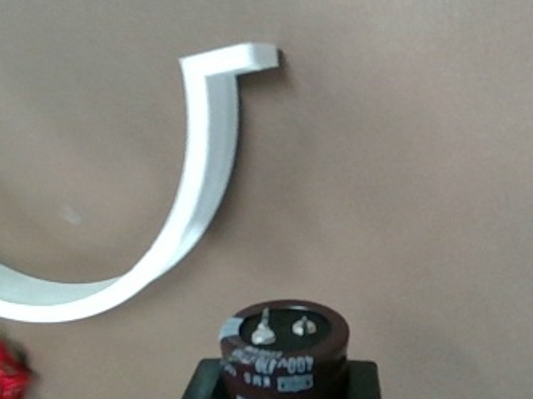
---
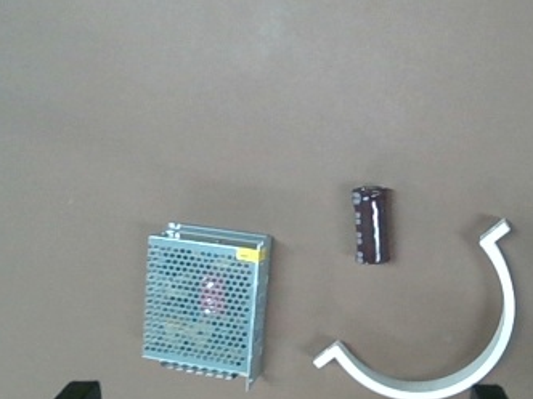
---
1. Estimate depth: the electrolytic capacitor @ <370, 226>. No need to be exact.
503mm
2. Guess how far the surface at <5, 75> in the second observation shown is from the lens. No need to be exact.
610mm
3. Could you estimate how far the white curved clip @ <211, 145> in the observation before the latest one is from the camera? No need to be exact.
212mm
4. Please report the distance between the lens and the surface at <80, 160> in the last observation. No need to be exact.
597mm
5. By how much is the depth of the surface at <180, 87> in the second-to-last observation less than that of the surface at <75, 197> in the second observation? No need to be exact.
369mm
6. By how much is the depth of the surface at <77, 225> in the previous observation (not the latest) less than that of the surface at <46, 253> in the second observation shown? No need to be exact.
357mm
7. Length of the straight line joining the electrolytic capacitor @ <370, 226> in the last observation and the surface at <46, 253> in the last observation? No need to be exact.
317mm
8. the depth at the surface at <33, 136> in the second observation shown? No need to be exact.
609mm
